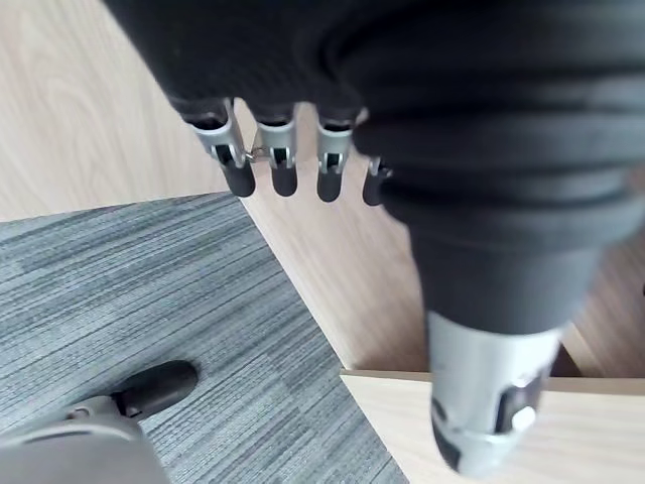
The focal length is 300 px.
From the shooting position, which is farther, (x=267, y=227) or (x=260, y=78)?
(x=267, y=227)

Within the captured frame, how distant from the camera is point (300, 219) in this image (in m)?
0.59

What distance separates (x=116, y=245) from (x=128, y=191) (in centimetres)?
11.8

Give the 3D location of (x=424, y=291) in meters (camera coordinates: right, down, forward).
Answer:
(0.020, 0.009, 0.063)

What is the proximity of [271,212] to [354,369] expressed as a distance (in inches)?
13.25

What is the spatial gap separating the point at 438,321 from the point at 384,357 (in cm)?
56.1

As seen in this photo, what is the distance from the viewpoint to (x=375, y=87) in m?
0.05

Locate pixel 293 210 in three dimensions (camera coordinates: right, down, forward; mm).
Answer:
(-71, -78, 594)

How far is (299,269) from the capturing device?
0.57m

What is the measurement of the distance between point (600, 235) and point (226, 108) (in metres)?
0.10

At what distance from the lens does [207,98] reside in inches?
2.97

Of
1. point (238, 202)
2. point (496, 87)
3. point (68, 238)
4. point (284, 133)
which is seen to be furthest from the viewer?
point (238, 202)

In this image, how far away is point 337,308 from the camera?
57.1 cm

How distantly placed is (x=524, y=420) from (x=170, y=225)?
0.60 meters

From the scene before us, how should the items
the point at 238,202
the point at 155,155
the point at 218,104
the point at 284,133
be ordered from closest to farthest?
the point at 218,104 → the point at 284,133 → the point at 155,155 → the point at 238,202

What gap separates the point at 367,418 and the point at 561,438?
0.41 meters

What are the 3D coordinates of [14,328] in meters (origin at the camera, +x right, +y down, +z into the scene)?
(-0.458, 0.114, 0.437)

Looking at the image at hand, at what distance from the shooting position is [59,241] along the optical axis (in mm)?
488

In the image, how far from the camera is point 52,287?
1.533 feet

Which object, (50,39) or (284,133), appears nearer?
(284,133)

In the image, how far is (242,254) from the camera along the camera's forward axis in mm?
597

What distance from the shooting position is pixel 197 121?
0.349 ft

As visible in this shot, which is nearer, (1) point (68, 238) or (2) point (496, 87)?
(2) point (496, 87)
